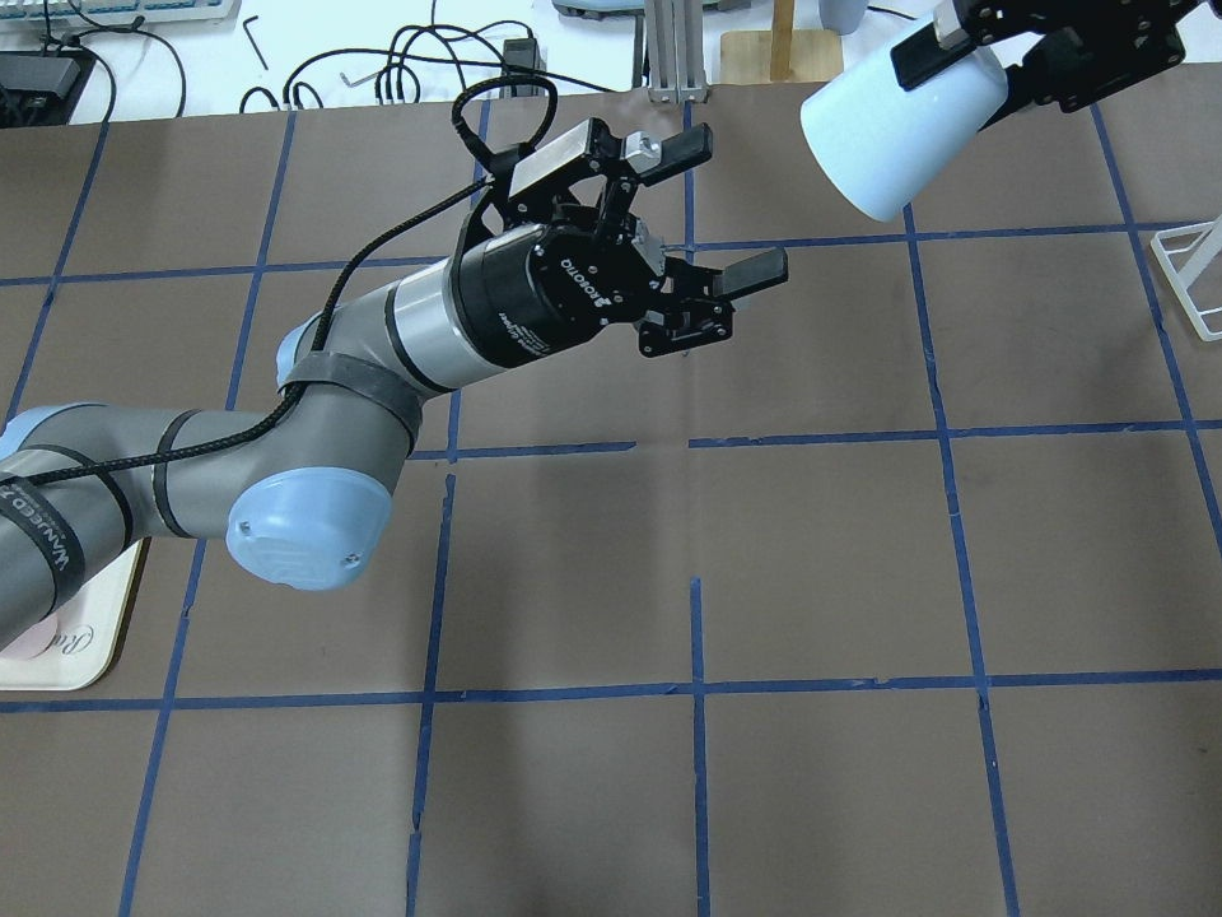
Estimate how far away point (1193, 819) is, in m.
0.722
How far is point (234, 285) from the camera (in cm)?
99.4
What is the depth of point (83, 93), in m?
1.241
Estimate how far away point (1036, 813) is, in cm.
73.0
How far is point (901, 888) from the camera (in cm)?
71.4
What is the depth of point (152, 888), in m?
0.743
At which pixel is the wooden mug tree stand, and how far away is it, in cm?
(784, 52), 114.8 cm
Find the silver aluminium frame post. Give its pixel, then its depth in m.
(676, 28), 0.970 m
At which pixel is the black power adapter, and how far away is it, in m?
(10, 88), 1.222 m
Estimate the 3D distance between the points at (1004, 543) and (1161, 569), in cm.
13.7
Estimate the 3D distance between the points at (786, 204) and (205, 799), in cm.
81.8
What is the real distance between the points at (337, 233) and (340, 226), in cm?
1.6
